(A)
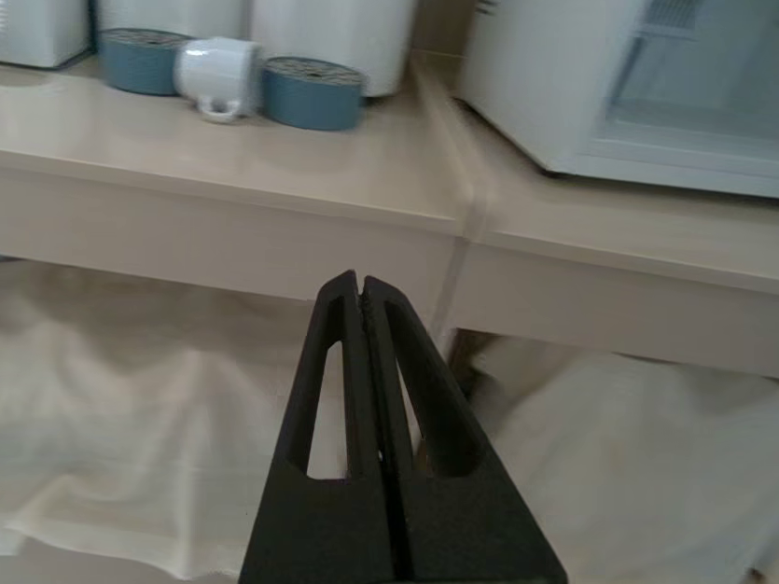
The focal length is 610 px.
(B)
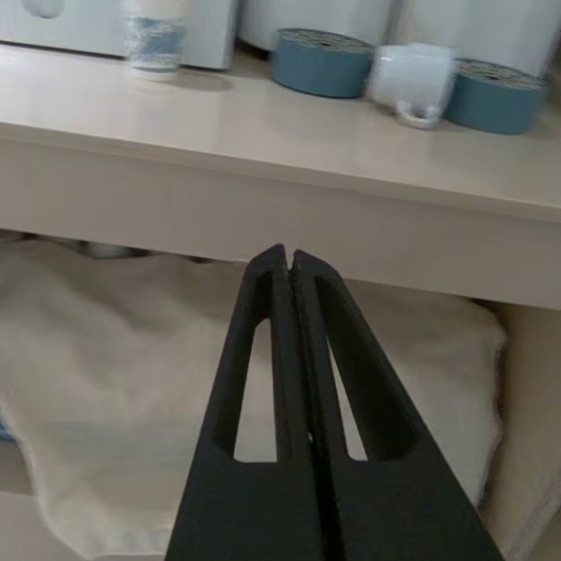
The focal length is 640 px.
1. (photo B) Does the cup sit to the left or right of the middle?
right
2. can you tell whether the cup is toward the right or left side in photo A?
left
